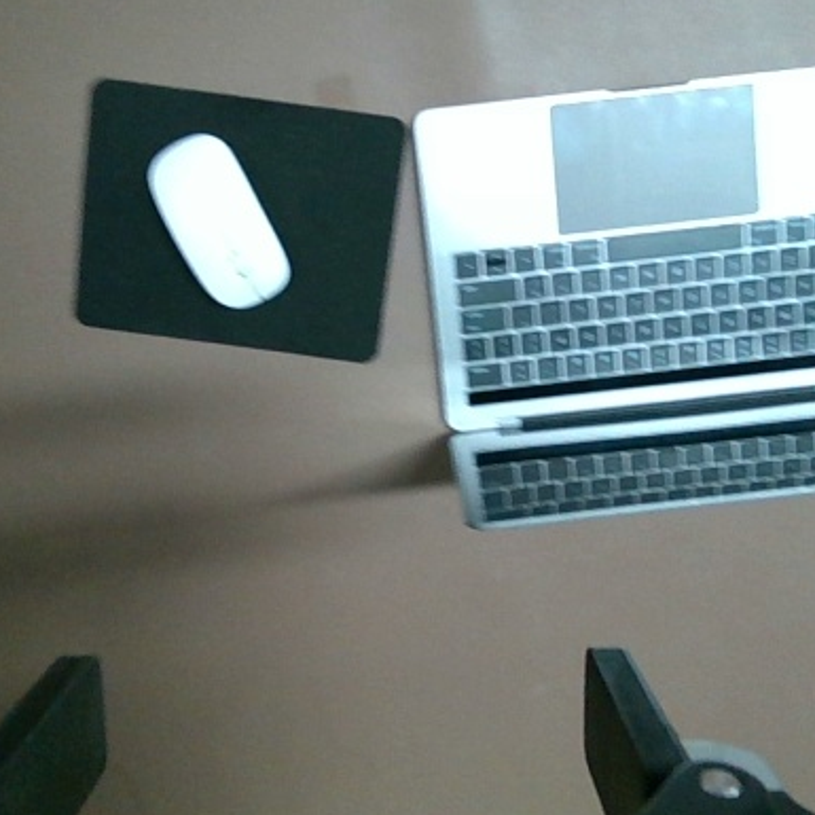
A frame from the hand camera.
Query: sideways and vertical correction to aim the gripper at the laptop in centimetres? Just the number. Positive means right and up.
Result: [+17.9, +9.4]
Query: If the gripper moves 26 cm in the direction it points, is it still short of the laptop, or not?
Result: Yes.
